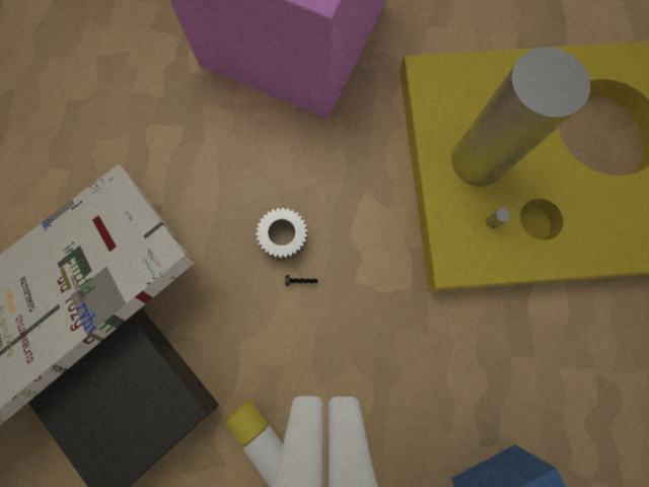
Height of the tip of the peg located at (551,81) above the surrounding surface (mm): 66 millimetres
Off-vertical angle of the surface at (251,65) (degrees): 0°
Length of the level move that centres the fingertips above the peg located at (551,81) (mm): 128 millimetres
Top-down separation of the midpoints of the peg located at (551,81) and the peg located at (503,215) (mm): 32 millimetres
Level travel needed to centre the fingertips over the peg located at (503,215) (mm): 108 millimetres
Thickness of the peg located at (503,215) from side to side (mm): 6 millimetres
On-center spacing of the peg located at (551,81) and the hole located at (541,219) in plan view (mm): 41 millimetres
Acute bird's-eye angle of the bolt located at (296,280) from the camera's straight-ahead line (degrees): 88°
